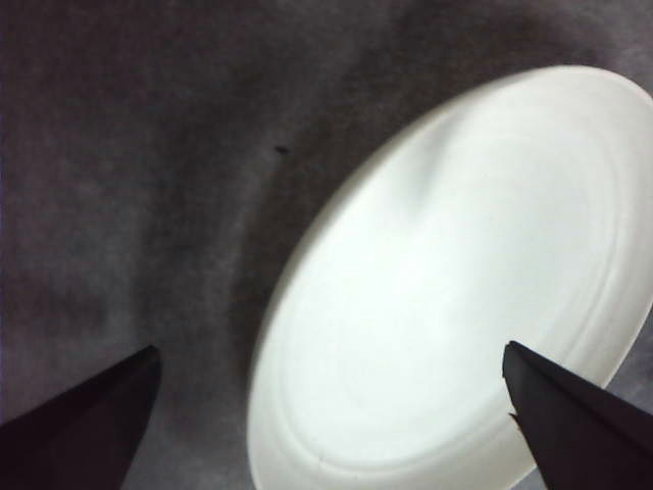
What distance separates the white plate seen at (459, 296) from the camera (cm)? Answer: 19.3 centimeters
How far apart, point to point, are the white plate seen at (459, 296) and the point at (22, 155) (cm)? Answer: 15.6 centimeters
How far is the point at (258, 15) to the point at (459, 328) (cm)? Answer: 14.6 centimeters
